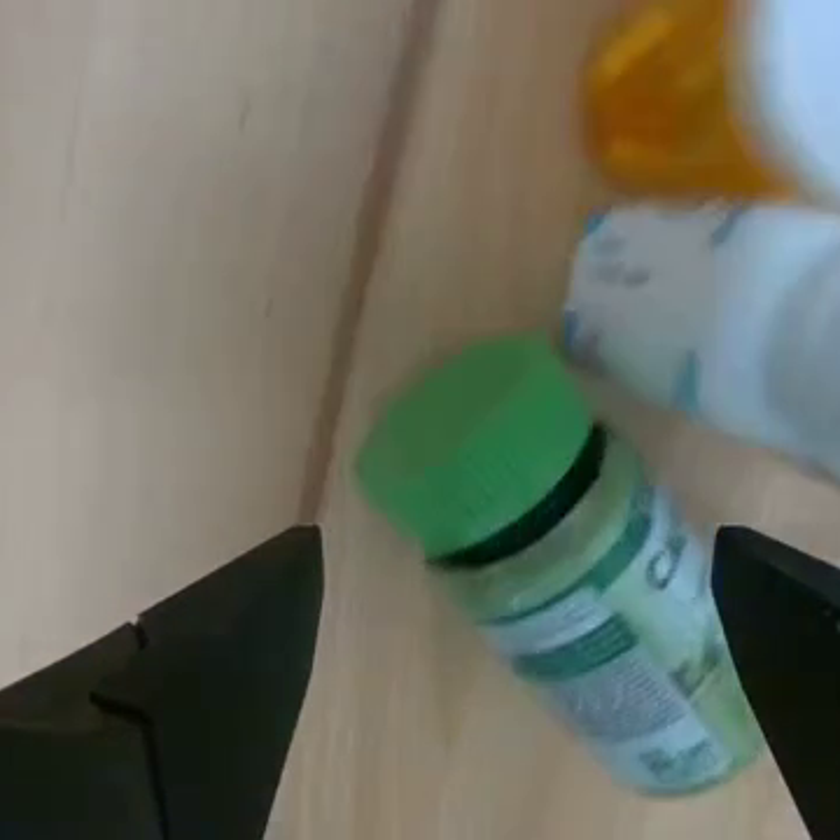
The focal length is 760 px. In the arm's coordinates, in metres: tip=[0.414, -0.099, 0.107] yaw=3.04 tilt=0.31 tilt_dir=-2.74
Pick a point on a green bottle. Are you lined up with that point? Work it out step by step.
Green bottle: pixel (500, 477)
Where the gripper would land: (482, 506)
Gap right in the image ≈ 0.003 m
Gap up in the image ≈ 0.004 m
Image right, in the arm's axes = (cos(yaw), sin(yaw)) = (cos(3.04), sin(3.04)) = (-0.995, 0.101)
Image up, in the arm's axes = (-sin(yaw), cos(yaw)) = (-0.101, -0.995)
Move = gap right · image right + gap up · image up = 0.003 · (-0.995, 0.101) + 0.004 · (-0.101, -0.995) = (-0.003, -0.004) m
New position = tip + move = (0.414, -0.099) + (-0.003, -0.004) = (0.411, -0.103) m
Distance to move = √((-0.003)² + (-0.004)²) = 0.005 m
Lined up (within 0.02 m)? 0.005 < 0.02, so yes
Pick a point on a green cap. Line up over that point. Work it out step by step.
Green cap: pixel (479, 432)
Where the gripper would land: (482, 506)
Gap right in the image ≈ 0.000 m
Gap up in the image ≈ 0.012 m
Image right, in the arm's axes = (cos(yaw), sin(yaw)) = (cos(3.04), sin(3.04)) = (-0.995, 0.101)
Image up, in the arm's axes = (-sin(yaw), cos(yaw)) = (-0.101, -0.995)
Move = gap right · image right + gap up · image up = 0.000 · (-0.995, 0.101) + 0.012 · (-0.101, -0.995) = (-0.001, -0.012) m
New position = tip + move = (0.414, -0.099) + (-0.001, -0.012) = (0.413, -0.111) m
Distance to move = √((-0.001)² + (-0.012)²) = 0.012 m
Already lined up (within 0.02 m)? 0.012 < 0.02, so yes
